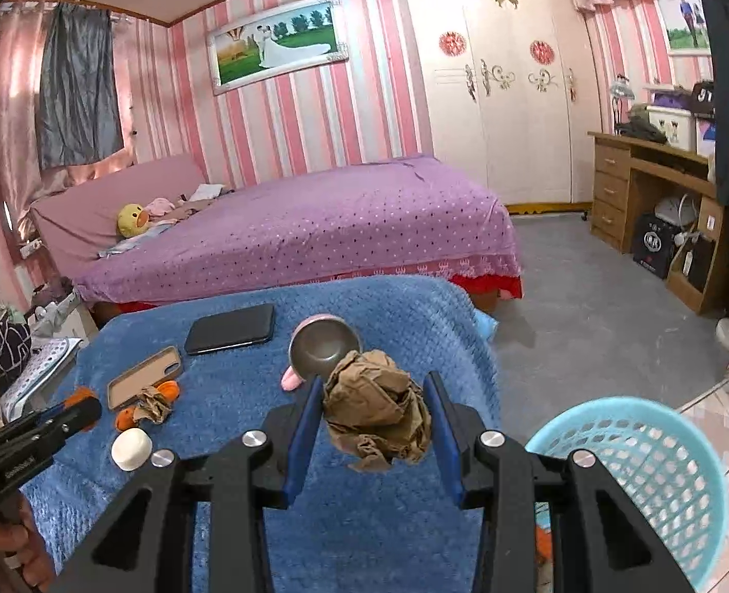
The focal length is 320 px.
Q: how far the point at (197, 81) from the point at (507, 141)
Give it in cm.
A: 291.8
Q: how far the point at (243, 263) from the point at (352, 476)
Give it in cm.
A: 98.8
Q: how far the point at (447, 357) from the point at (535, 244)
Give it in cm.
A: 175.2
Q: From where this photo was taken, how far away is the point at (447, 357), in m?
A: 0.358
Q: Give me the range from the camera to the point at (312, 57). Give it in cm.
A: 223.4
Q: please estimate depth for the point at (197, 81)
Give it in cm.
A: 228.7
